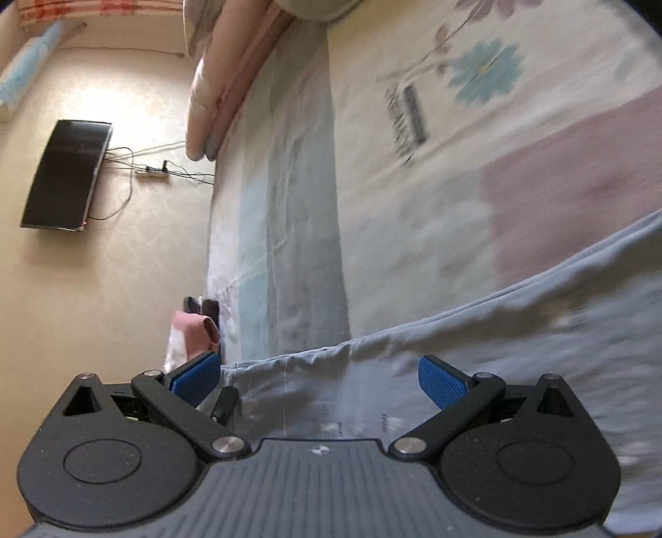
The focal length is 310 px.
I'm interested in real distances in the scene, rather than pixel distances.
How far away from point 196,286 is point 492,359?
1.651m

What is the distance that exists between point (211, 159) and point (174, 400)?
1.345 meters

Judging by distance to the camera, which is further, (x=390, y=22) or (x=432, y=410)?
(x=390, y=22)

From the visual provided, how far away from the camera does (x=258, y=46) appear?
63.4 centimetres

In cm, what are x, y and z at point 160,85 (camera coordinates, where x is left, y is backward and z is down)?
(114.6, -164.6, -142.1)

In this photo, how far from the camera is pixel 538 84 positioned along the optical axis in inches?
5.38

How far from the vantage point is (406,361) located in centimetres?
24.3

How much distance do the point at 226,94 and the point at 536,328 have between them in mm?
1021

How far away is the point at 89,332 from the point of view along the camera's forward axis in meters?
1.274

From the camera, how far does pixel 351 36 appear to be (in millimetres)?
332

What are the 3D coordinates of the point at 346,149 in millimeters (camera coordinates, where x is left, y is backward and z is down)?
(-30, -334, -157)

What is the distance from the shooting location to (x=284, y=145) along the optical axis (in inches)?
19.84

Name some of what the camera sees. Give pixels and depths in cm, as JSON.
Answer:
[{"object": "television", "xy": [66, 174], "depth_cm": 119.2}, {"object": "pale blue-grey garment", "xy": [476, 344], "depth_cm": 18.1}]

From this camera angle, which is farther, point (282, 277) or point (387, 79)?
point (282, 277)

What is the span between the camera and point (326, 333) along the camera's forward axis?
353 mm

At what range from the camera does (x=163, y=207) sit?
1.579 meters

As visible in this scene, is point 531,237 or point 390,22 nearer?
point 531,237

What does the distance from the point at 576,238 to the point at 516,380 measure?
0.090 meters
